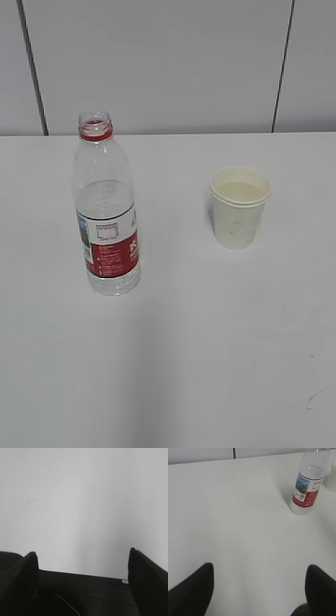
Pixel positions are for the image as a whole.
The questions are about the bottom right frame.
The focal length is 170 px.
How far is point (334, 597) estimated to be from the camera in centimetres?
8.1

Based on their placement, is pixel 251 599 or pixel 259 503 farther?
pixel 259 503

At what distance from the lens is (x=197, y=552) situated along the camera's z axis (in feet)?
1.312

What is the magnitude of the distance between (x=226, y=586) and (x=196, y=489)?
340 millimetres

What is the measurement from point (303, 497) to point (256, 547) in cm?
17.2

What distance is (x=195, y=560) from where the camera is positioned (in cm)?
38.6

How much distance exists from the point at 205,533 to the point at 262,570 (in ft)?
0.561

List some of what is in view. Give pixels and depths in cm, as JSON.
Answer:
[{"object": "bottle", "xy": [308, 486], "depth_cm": 39.9}]

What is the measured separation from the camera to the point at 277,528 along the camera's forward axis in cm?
44.8

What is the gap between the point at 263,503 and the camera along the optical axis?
51.3 cm

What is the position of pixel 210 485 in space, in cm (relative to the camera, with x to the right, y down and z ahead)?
(-13.7, -15.4, 56.9)

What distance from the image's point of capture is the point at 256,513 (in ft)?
1.588

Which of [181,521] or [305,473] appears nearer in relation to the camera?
[305,473]

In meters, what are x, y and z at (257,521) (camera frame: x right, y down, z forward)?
(0.014, -0.030, 0.465)

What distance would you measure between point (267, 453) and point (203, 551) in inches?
20.46

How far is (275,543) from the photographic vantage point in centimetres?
41.6

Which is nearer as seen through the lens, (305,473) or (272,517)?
(305,473)

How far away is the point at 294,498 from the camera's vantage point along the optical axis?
0.451 meters
